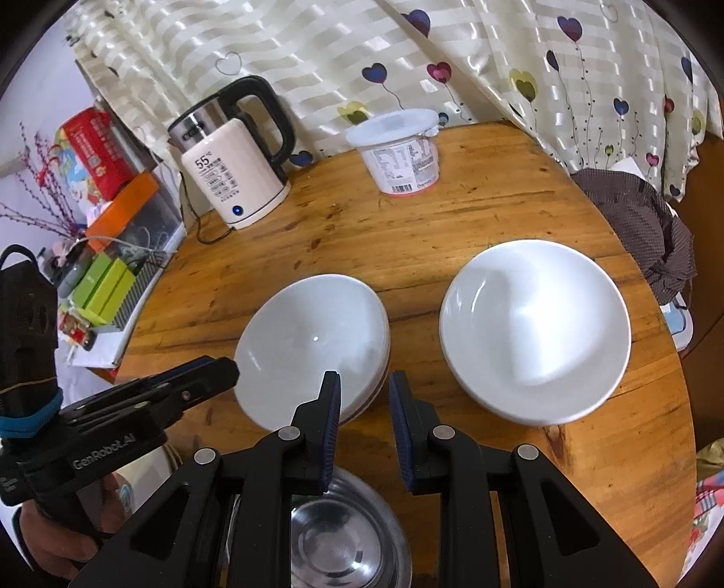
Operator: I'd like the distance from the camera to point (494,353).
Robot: Estimated at 15.1 cm.
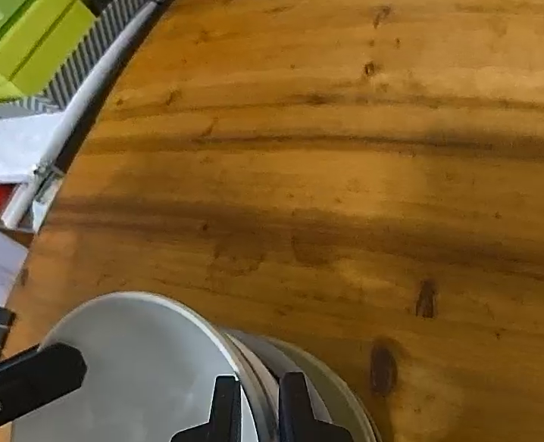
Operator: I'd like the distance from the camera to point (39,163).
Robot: Estimated at 46.5 cm.
